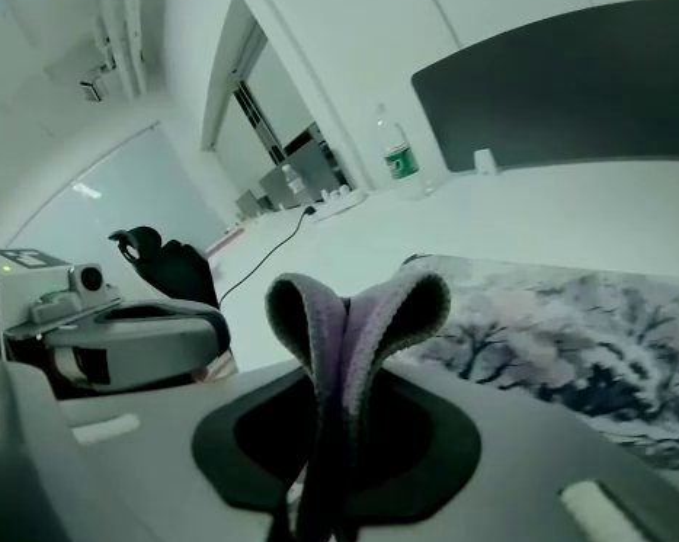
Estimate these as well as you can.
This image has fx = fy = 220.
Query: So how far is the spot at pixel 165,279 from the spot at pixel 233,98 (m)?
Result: It's about 1.409 m.
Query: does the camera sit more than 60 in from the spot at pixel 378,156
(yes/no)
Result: no
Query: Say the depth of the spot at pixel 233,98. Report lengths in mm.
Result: Approximately 1241 mm.
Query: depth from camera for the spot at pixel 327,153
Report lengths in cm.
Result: 75.7 cm from the camera.
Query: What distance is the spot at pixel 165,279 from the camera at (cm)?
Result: That's 71.5 cm.
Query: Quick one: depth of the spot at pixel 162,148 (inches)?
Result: 74.5 in, roughly.
